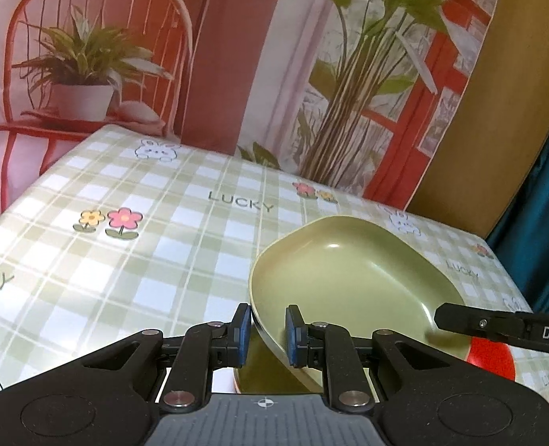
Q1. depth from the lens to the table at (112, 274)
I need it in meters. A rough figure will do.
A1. about 0.25 meters

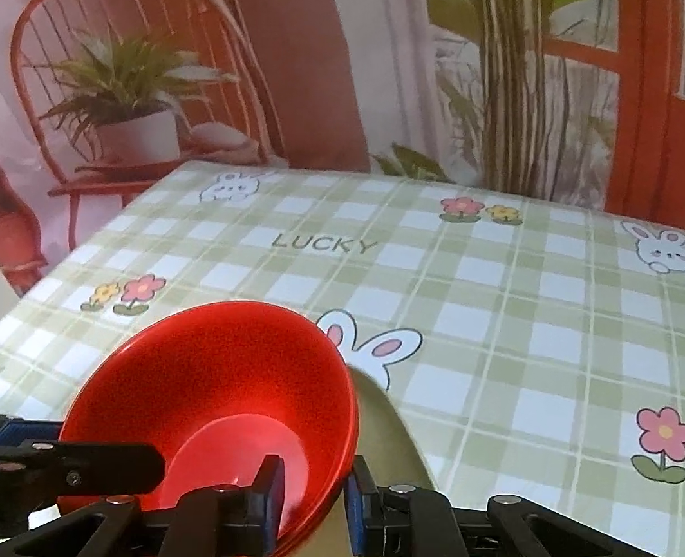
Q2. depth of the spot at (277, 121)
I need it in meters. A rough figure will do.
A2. about 0.59 meters

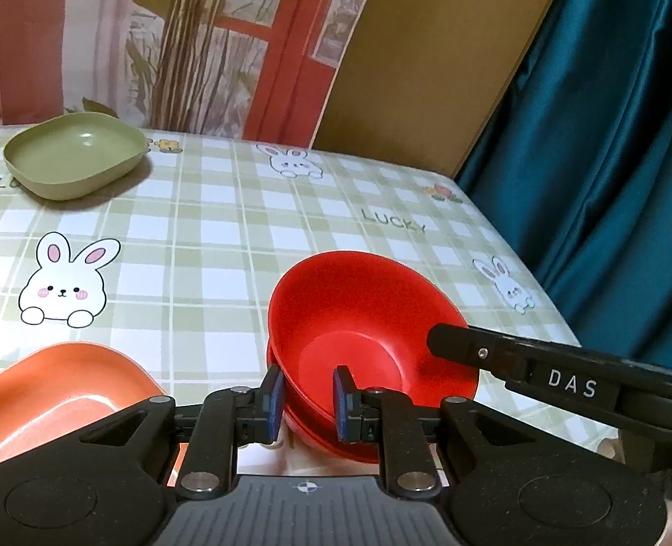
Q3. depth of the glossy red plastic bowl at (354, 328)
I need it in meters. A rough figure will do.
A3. about 0.23 meters

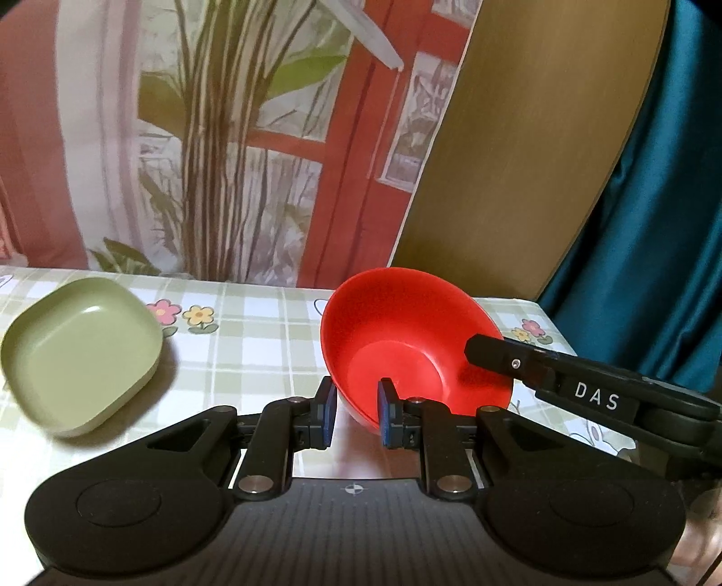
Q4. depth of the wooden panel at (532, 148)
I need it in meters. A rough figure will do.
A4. about 0.37 meters

